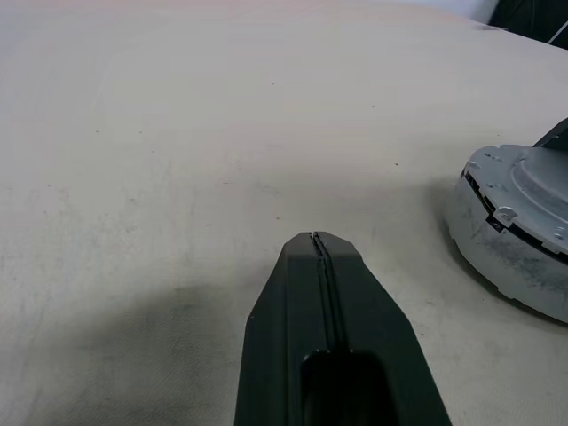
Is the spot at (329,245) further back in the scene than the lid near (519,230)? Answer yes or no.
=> no
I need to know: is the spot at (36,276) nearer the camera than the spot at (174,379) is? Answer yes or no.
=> no
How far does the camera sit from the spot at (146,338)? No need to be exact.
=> 4 inches
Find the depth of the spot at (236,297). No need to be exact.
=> 5 inches
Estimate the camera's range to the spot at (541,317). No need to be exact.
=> 6 inches
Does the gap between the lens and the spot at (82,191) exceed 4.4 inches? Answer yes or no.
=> yes
